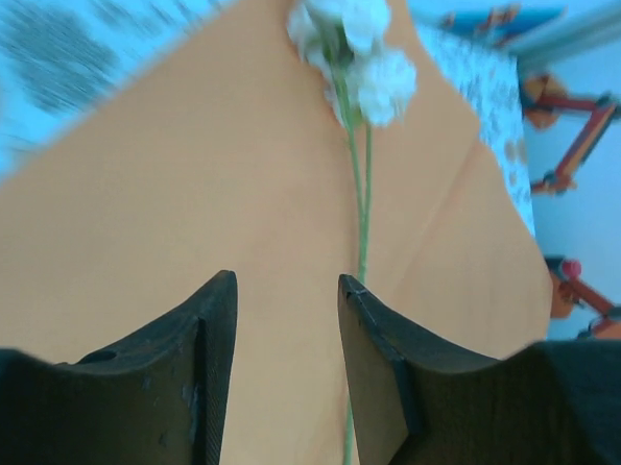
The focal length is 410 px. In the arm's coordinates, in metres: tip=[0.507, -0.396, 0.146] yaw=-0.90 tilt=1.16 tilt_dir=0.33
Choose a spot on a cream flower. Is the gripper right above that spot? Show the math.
Cream flower: pixel (355, 41)
Where the gripper would land: (161, 288)
Offset right in the image ~ 0.114 m
Offset up in the image ~ 0.183 m
Image right, in the arm's axes = (cos(yaw), sin(yaw)) = (cos(-0.90), sin(-0.90)) = (0.622, -0.783)
Image up, in the arm's axes = (-sin(yaw), cos(yaw)) = (0.783, 0.622)
Move = offset right * image right + offset up * image up = 0.114 * (0.622, -0.783) + 0.183 * (0.783, 0.622) = (0.214, 0.025) m
Target = tip + move = (0.507, -0.396) + (0.214, 0.025) = (0.721, -0.371) m
Distance to move = sqrt(0.214**2 + 0.025**2) = 0.215 m
Lined up (within 0.02 m)? 0.215 >= 0.02, so no
